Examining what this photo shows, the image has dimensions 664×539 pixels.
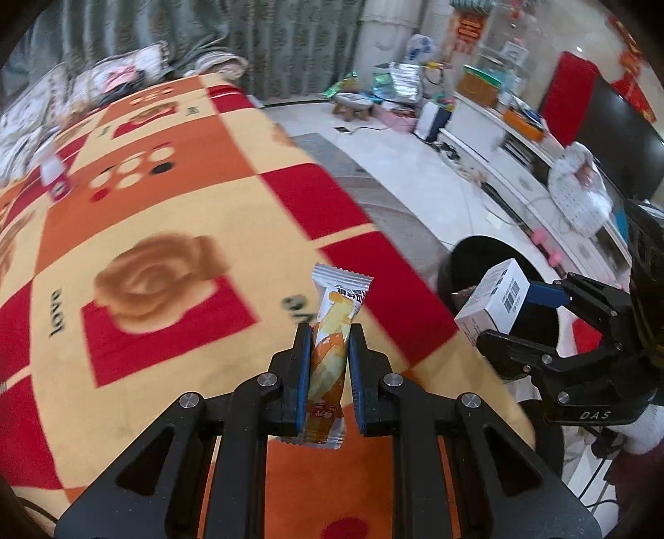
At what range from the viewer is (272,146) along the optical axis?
1.102 ft

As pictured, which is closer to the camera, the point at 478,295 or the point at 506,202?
the point at 478,295

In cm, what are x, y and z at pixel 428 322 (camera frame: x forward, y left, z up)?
(20.8, -8.7, -4.5)

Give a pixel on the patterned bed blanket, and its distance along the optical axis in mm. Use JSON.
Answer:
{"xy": [166, 232], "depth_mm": 222}

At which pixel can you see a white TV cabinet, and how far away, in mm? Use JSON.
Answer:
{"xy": [498, 154], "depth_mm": 1190}

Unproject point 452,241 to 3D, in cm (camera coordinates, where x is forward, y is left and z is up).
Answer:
(100.6, -52.8, 12.5)

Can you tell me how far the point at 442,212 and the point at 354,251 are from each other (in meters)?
1.04

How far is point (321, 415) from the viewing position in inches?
3.57

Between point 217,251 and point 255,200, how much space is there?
7.6 cm

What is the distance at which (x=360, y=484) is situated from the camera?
0.420ft

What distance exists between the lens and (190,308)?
184 millimetres

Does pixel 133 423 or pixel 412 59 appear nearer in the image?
pixel 133 423

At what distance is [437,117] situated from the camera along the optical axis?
1428 mm

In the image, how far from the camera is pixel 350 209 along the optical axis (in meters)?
0.28

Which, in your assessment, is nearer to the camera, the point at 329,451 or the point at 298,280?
the point at 329,451

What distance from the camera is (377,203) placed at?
105.9 cm

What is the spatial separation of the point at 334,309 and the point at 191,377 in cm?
12.5

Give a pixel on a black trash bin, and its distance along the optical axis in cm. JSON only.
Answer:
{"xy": [482, 257], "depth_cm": 33.1}

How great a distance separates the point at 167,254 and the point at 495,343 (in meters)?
0.27

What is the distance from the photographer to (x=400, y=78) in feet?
4.74
